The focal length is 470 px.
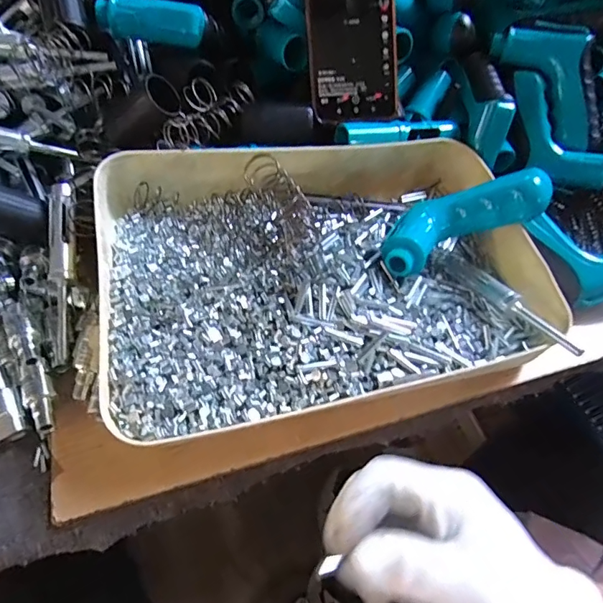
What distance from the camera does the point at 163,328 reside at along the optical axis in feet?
1.021

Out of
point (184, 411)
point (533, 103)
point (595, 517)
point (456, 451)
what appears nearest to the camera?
point (184, 411)

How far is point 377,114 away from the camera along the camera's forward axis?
1.351 feet

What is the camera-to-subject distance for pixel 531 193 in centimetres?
35.1

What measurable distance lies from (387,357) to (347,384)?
34 millimetres

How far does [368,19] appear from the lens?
1.287 ft

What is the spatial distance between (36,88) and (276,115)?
19.9cm

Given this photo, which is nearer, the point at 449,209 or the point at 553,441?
the point at 449,209

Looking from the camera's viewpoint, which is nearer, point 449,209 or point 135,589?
point 449,209

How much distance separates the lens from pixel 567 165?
17.20 inches

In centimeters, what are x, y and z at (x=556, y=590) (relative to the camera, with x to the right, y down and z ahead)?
(11.8, 13.4, 21.6)

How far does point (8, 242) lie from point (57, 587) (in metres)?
0.278

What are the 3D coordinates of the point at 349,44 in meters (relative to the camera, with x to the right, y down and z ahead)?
(0.041, -0.218, 0.395)

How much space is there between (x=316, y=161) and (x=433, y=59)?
7.28 inches

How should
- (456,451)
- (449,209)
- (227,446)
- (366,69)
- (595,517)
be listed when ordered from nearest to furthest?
(227,446) → (449,209) → (366,69) → (595,517) → (456,451)

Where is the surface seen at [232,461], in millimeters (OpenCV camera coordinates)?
(-45, 105, 306)

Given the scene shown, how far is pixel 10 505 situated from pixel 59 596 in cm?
14.0

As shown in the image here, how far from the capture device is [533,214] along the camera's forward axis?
356 mm

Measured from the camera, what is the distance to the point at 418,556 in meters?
0.211

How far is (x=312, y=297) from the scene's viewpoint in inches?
12.94

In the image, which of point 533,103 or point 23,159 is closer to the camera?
point 23,159

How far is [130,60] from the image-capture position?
41.2 centimetres

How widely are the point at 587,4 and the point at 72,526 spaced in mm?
613
